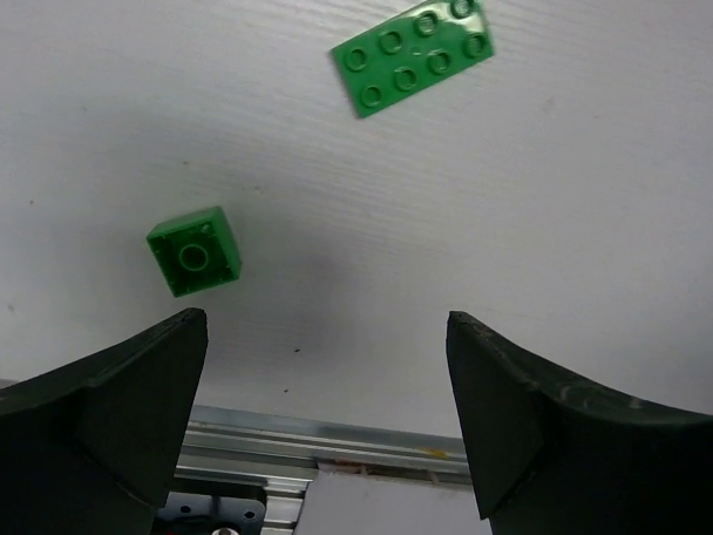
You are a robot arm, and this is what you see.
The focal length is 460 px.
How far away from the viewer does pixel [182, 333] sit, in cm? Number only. 12.5
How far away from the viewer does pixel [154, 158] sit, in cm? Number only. 20.6
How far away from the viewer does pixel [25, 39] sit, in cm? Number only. 18.1
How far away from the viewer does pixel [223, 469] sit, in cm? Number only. 28.7
